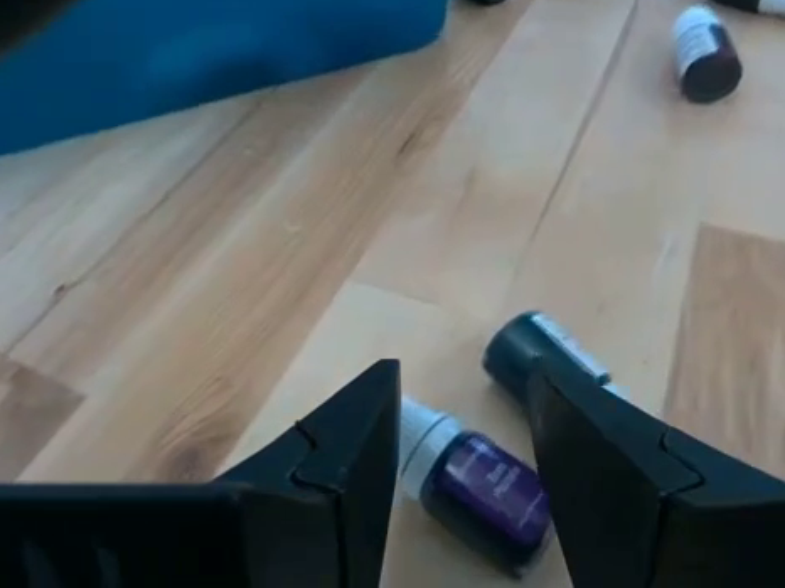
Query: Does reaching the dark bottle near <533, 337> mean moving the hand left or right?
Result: right
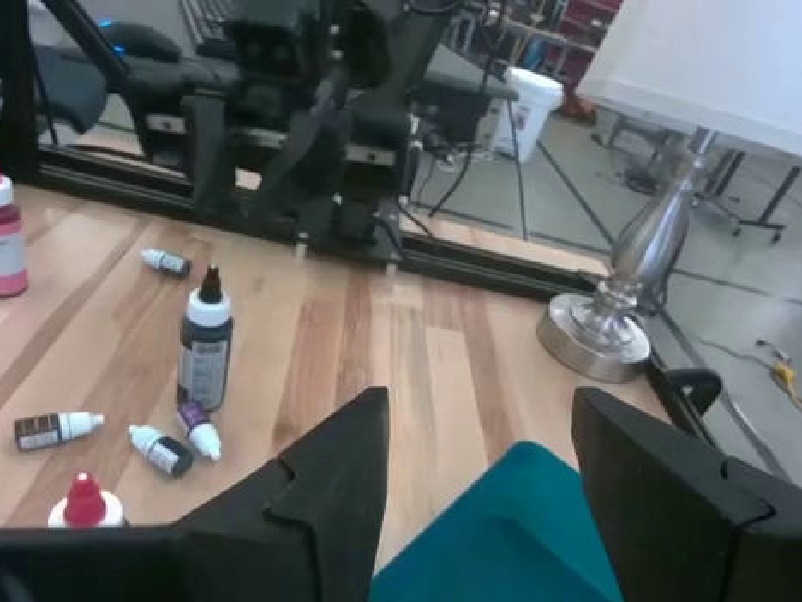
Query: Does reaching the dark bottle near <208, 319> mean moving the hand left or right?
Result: left
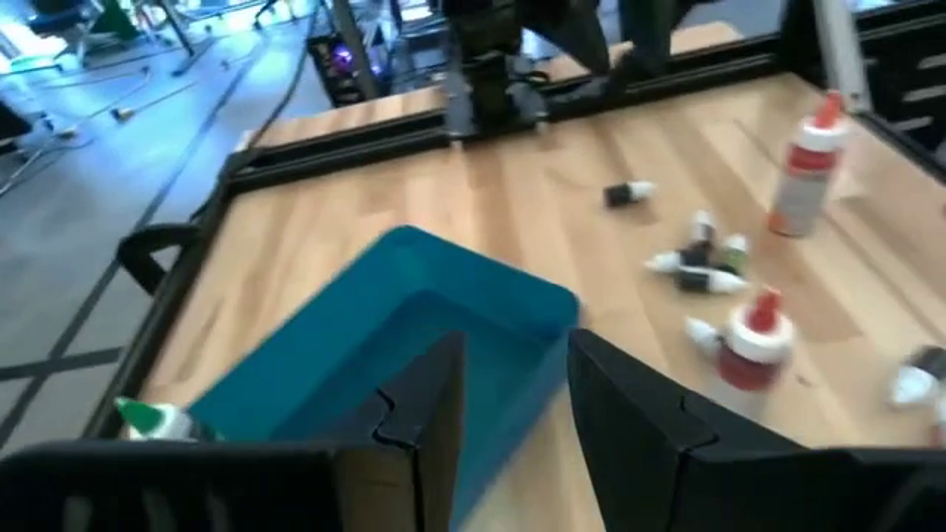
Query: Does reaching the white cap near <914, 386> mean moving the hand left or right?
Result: right
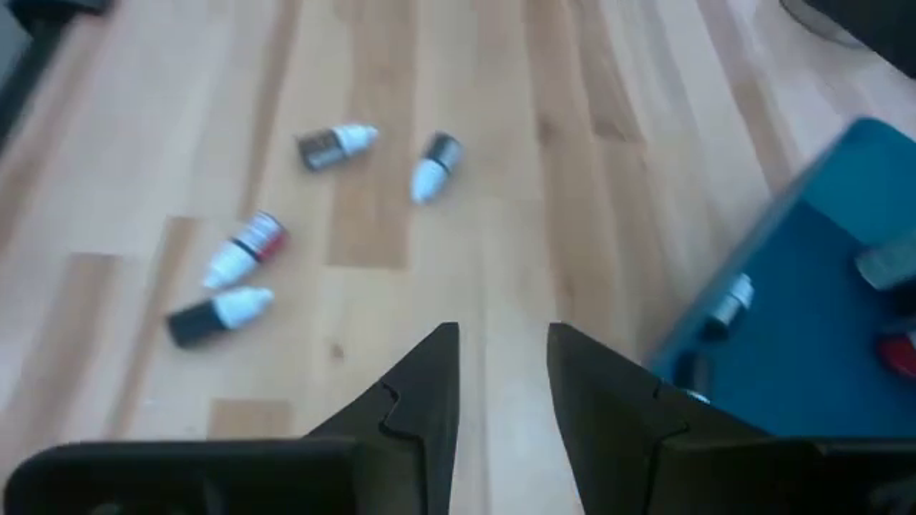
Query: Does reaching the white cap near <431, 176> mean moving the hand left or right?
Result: left
